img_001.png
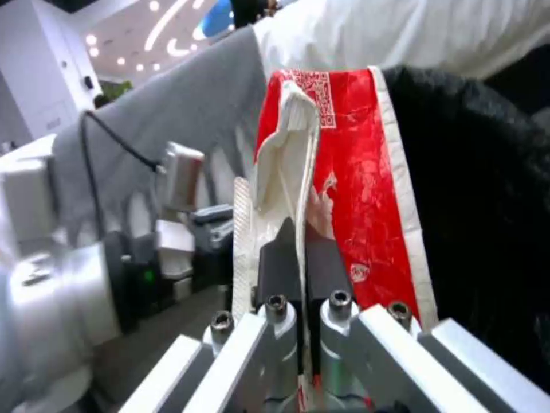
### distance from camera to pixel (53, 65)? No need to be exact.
481 centimeters

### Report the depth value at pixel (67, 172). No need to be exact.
53 centimeters

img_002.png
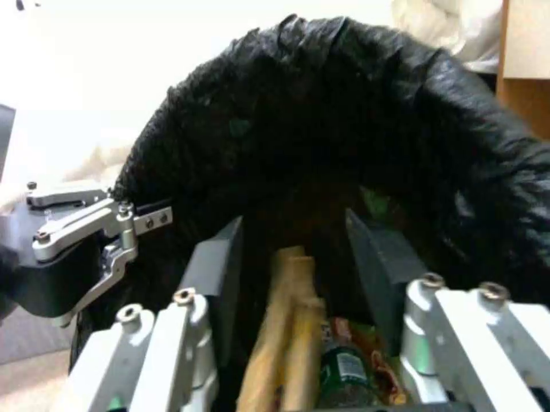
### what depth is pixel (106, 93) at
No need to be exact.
49 centimeters

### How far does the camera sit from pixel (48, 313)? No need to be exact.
16 centimeters

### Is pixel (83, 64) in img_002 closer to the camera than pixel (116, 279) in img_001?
No

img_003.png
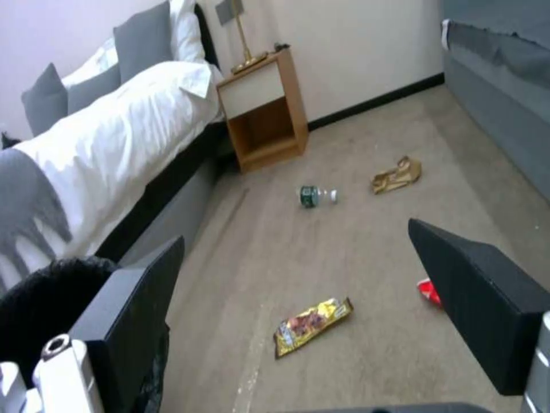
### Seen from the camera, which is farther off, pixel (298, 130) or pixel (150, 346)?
Pixel (298, 130)

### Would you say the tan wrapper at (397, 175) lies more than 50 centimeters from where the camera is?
Yes

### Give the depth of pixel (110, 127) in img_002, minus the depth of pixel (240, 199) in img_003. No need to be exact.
-100 centimeters

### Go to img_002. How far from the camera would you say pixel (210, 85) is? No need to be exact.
19 centimeters

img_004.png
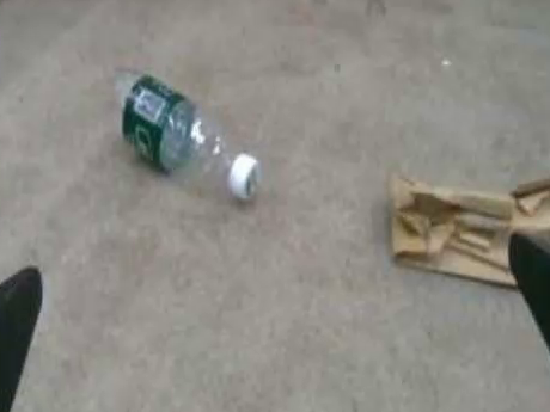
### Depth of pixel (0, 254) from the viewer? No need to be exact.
51 centimeters

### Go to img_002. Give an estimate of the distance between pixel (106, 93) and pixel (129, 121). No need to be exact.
5 centimeters

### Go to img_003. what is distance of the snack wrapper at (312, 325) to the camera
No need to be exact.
70 centimeters

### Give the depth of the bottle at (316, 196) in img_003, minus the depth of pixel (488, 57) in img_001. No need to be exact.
58 centimeters

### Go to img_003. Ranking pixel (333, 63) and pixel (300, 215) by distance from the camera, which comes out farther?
Pixel (333, 63)

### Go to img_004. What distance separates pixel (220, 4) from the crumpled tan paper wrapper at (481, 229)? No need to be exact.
56 centimeters

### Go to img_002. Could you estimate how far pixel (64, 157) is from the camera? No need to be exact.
51 centimeters

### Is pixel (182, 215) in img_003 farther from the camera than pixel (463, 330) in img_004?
Yes

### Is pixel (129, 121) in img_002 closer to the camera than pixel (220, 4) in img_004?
Yes

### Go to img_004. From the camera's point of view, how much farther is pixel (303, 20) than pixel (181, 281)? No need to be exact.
41 centimeters

